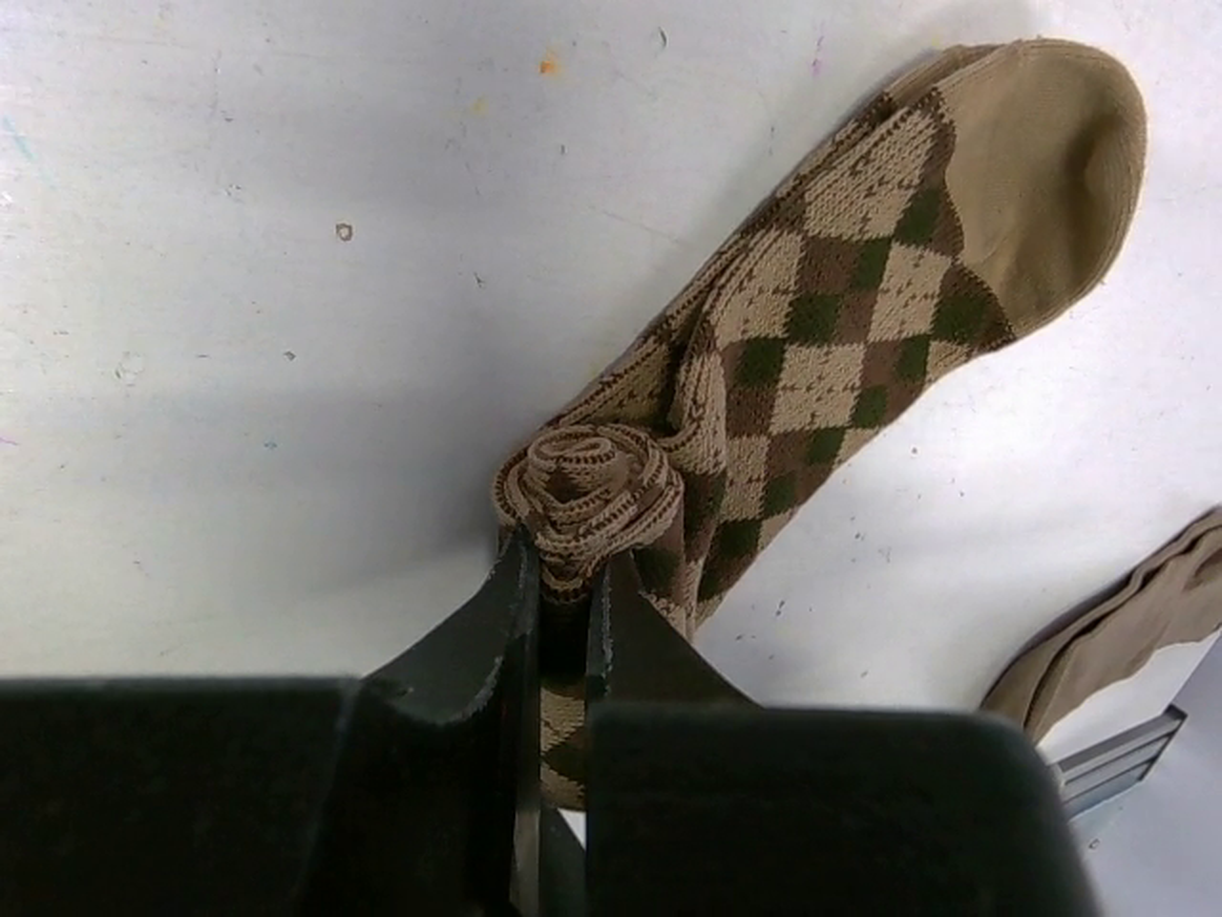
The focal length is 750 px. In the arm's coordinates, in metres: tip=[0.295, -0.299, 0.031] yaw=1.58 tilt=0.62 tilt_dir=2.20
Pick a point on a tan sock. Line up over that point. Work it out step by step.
Tan sock: pixel (1117, 640)
Going straight down, the gripper lands at: (531, 498)
Error right in the picture ≈ 0.300 m
Error up in the picture ≈ -0.170 m
Picture right, in the arm's axes = (cos(yaw), sin(yaw)) = (cos(1.58), sin(1.58)) = (-0.009, 1.000)
Picture up, in the arm's axes = (-sin(yaw), cos(yaw)) = (-1.000, -0.009)
Move = error right × picture right + error up × picture up = 0.300 × (-0.009, 1.000) + (-0.170) × (-1.000, -0.009) = (0.167, 0.302) m
Target = tip + move = (0.295, -0.299) + (0.167, 0.302) = (0.462, 0.003) m
Length of the move = √(0.167² + 0.302²) = 0.345 m
Lined up to begin with (within 0.02 m)? 0.345 ≥ 0.02, so no
